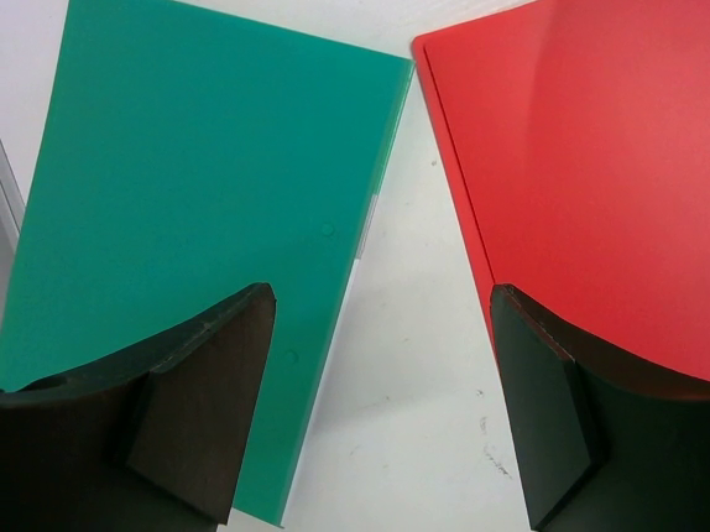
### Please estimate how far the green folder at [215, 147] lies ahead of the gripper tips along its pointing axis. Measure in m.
0.162 m

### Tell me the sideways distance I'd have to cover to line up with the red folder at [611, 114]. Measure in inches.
5.3 in to the right

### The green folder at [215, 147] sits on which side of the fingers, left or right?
left

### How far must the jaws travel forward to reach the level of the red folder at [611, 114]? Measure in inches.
6.4 in

